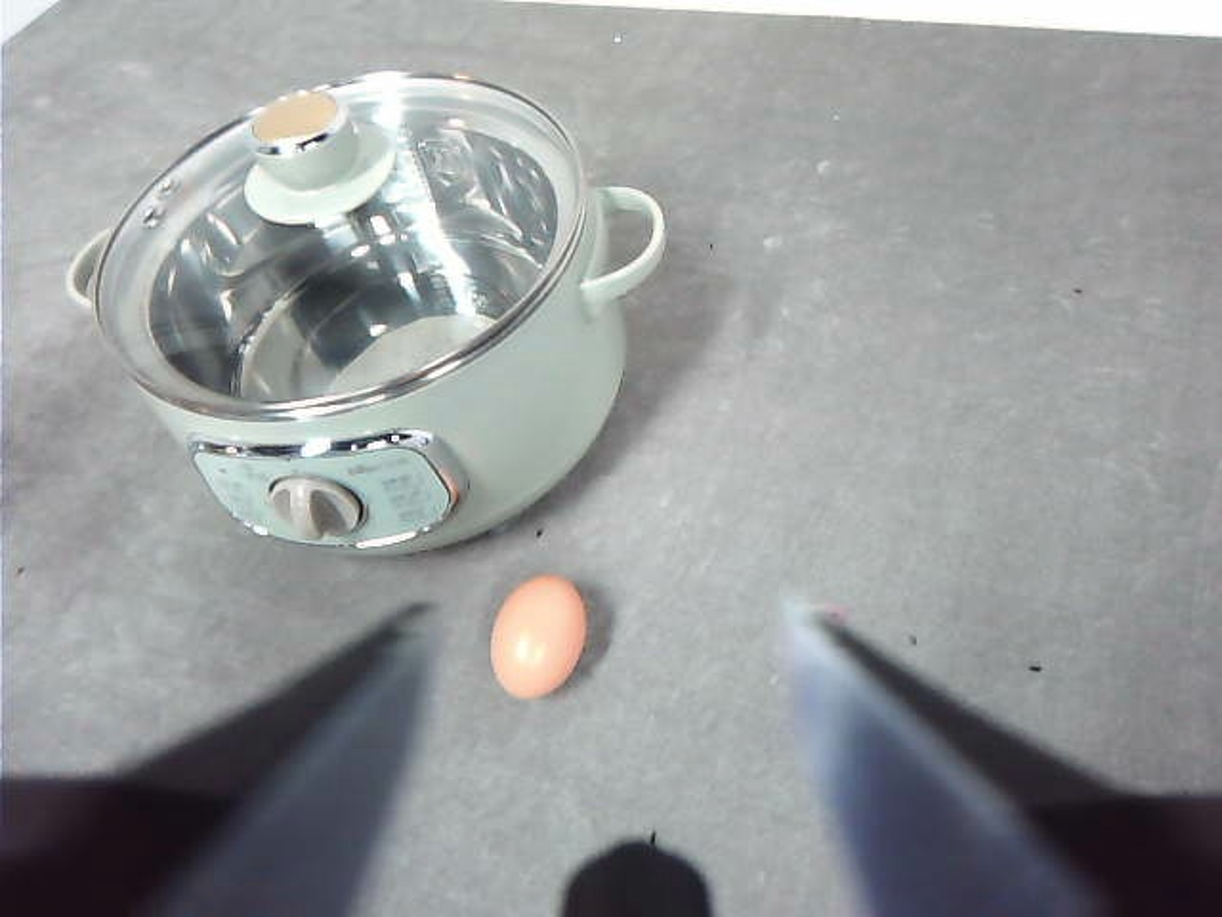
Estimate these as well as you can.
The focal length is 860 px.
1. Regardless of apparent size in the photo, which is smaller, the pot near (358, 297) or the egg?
The egg
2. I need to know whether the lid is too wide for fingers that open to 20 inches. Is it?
No
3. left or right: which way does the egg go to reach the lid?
Left
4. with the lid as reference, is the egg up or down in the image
Down
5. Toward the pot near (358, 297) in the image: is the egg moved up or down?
Up
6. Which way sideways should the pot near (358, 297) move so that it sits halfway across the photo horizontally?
Right
